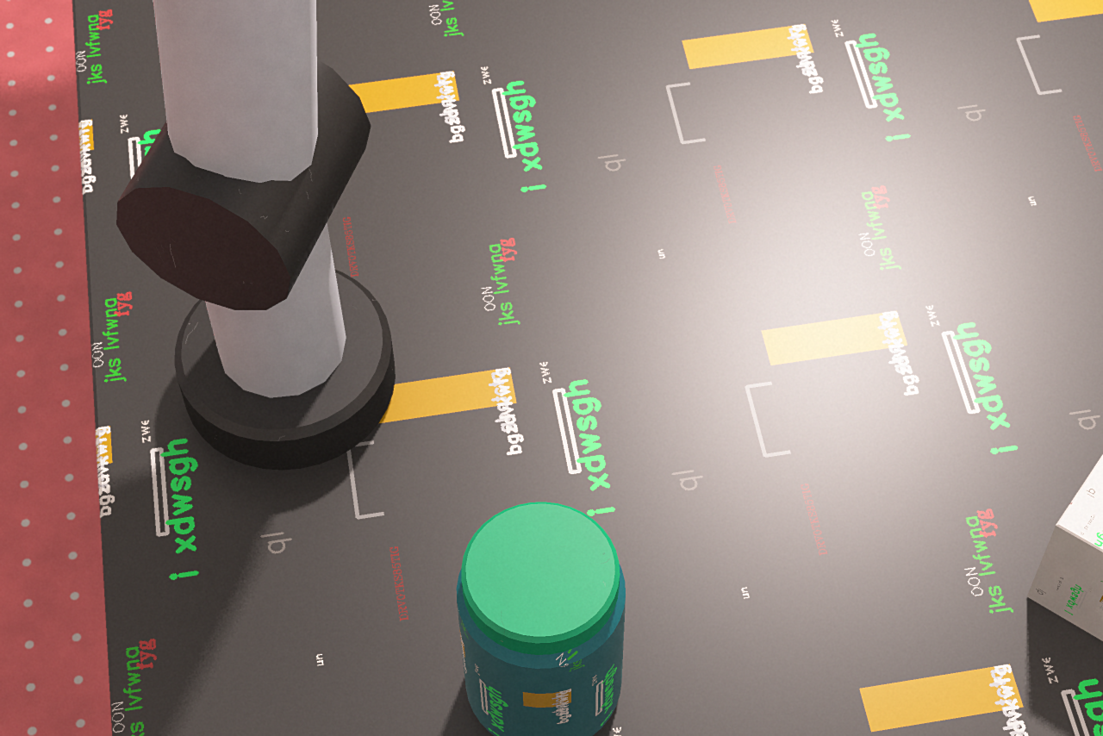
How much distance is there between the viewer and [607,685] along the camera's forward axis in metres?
0.89

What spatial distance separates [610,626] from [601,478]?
0.518 feet

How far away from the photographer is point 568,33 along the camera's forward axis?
115.6 cm

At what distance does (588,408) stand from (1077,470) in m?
0.24

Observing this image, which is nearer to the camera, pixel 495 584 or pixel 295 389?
pixel 495 584

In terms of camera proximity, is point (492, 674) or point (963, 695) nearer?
point (492, 674)

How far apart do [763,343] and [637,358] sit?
0.07m

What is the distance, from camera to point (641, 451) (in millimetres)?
1004

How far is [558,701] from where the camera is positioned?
0.87 meters

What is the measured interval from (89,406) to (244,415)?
1.15m

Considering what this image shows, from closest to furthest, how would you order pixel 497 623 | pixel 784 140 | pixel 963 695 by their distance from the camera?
pixel 497 623 < pixel 963 695 < pixel 784 140

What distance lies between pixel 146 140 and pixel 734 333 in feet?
1.12

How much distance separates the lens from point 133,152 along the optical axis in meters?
1.11

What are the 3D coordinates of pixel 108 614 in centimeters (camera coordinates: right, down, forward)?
(-20.8, 11.5, 95.8)

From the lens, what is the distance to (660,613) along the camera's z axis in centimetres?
95.5

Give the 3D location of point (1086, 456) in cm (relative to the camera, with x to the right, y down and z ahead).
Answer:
(26.2, 4.3, 100.0)

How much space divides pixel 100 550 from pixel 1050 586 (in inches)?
49.02

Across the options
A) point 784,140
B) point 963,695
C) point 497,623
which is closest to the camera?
point 497,623

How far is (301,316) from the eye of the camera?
0.94 m

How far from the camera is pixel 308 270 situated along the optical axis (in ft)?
3.00

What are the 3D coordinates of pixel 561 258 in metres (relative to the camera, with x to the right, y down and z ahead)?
(0.005, -0.057, 1.069)

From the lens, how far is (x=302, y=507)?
0.99 m
